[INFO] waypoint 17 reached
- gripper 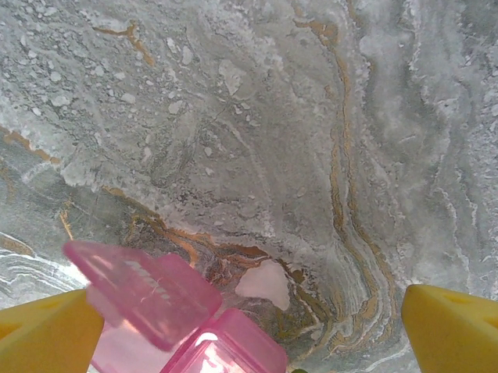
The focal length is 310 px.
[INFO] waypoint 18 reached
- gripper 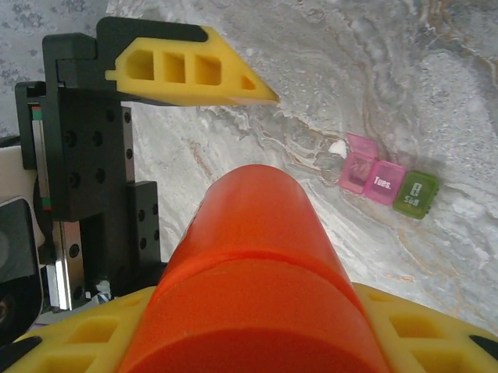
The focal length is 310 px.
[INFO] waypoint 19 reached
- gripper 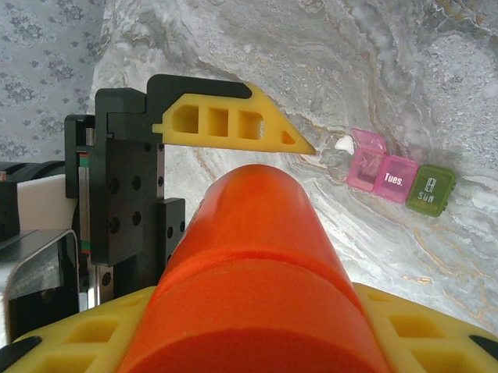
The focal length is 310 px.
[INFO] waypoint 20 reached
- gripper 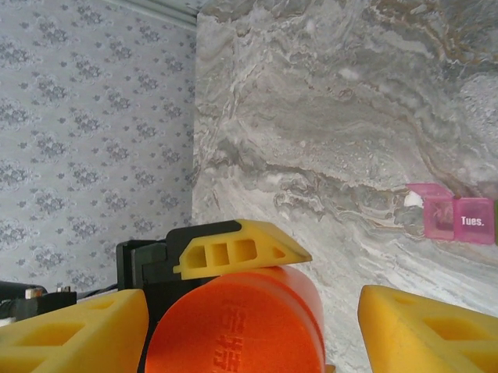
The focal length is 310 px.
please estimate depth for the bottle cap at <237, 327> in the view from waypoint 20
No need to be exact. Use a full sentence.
The image puts the bottle cap at <237, 327> in the view from waypoint 20 at a depth of 3 inches.
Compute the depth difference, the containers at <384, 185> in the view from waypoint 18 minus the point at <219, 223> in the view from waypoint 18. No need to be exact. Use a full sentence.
The offset in depth of the containers at <384, 185> in the view from waypoint 18 relative to the point at <219, 223> in the view from waypoint 18 is 8 inches.
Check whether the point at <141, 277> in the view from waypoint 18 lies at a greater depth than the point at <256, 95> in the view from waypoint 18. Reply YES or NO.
YES
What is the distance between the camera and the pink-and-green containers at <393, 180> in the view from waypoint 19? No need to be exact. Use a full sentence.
The distance from the camera to the pink-and-green containers at <393, 180> in the view from waypoint 19 is 11 inches.
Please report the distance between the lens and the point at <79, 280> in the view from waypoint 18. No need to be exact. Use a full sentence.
The camera is separated from the point at <79, 280> in the view from waypoint 18 by 6 inches.
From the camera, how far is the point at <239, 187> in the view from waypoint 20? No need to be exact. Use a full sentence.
The point at <239, 187> in the view from waypoint 20 lies at roughly 23 inches from the camera.
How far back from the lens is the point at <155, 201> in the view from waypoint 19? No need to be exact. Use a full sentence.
The image puts the point at <155, 201> in the view from waypoint 19 at a depth of 6 inches.
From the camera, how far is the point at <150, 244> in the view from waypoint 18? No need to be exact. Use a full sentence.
The point at <150, 244> in the view from waypoint 18 is at a depth of 7 inches.
